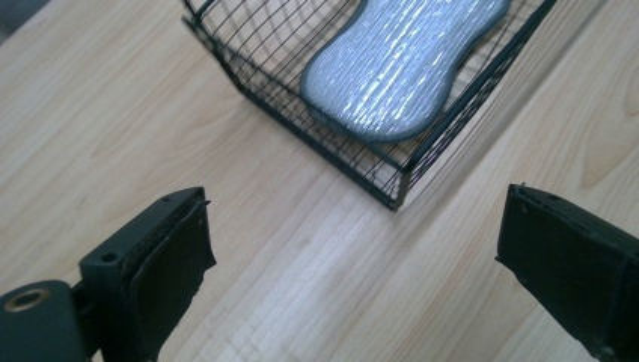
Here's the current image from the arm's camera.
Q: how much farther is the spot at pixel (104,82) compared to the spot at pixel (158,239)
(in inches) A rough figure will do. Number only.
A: 8
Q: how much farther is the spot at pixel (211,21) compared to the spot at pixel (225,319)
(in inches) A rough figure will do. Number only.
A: 3
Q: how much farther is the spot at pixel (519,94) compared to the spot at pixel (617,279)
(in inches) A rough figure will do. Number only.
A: 6
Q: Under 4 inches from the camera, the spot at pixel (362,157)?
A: no
